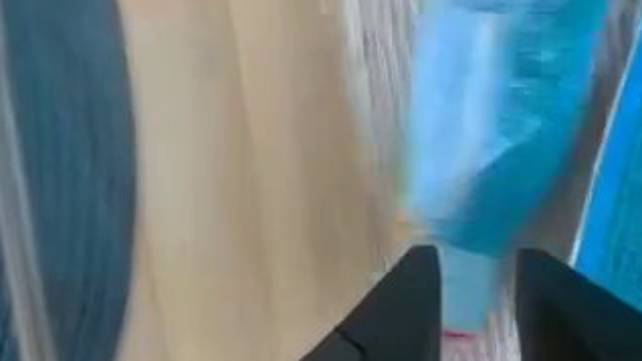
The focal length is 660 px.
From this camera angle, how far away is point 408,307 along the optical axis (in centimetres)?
8.2

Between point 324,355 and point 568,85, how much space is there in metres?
0.085

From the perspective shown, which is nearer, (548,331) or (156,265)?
(548,331)

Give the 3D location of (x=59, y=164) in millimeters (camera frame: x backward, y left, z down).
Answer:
(-188, 70, -4)

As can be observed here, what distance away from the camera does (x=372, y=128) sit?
0.538ft

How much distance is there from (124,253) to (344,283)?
61 millimetres

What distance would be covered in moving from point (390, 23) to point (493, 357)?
88 mm

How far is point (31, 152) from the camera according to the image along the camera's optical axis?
7.49 inches

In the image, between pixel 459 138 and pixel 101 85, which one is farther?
pixel 101 85

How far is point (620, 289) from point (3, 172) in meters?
0.165

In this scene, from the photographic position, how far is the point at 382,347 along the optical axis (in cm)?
7.1

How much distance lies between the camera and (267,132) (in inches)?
6.78

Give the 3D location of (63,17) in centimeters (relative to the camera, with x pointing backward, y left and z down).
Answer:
(-18.4, 6.8, -4.4)

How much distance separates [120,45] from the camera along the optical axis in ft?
0.591

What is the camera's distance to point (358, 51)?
0.163 meters

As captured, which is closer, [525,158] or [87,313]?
[525,158]

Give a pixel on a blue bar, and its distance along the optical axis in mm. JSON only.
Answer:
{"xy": [503, 63], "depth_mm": 127}

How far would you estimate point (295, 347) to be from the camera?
17.5cm
